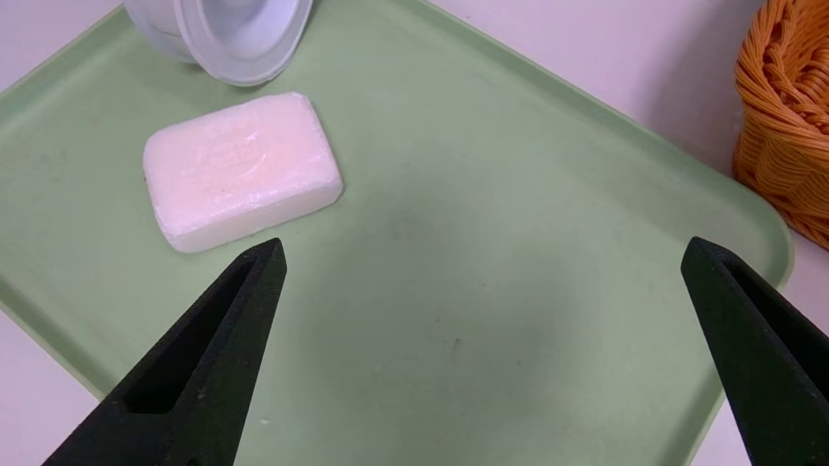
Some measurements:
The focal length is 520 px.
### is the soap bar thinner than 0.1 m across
Yep.

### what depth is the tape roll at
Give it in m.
0.264

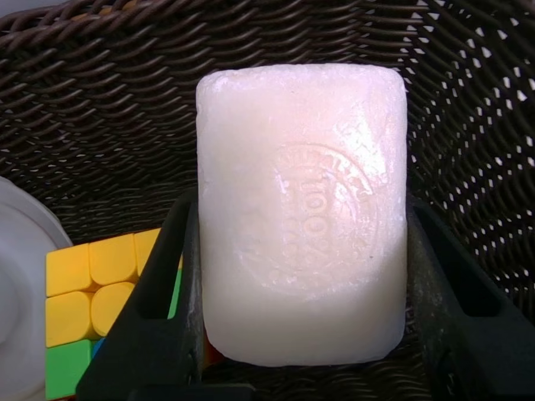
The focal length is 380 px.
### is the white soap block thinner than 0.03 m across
Nope.

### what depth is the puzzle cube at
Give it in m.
0.144

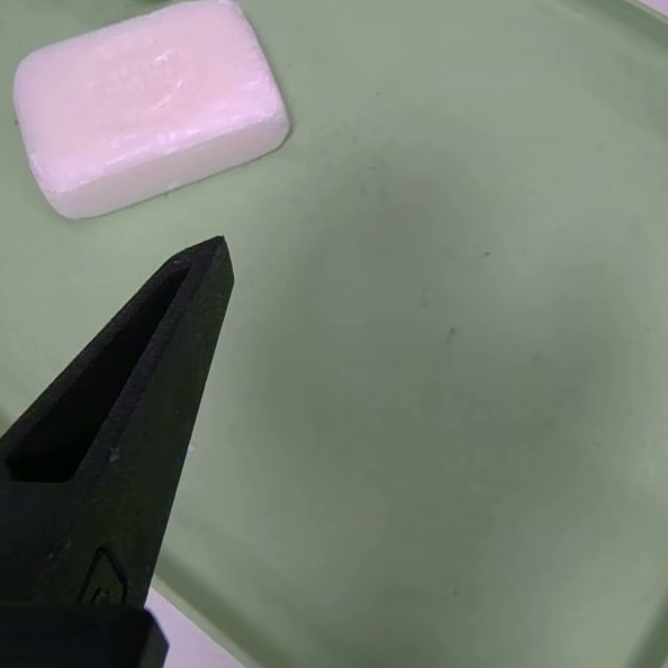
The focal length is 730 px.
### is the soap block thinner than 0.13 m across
Yep.

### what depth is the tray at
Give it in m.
0.274

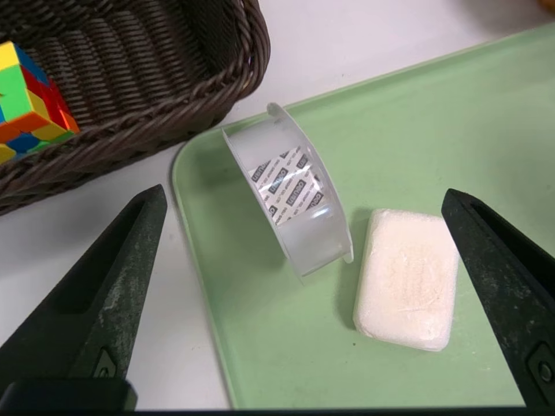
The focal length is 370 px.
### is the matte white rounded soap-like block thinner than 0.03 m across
Nope.

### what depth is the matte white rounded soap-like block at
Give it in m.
0.236

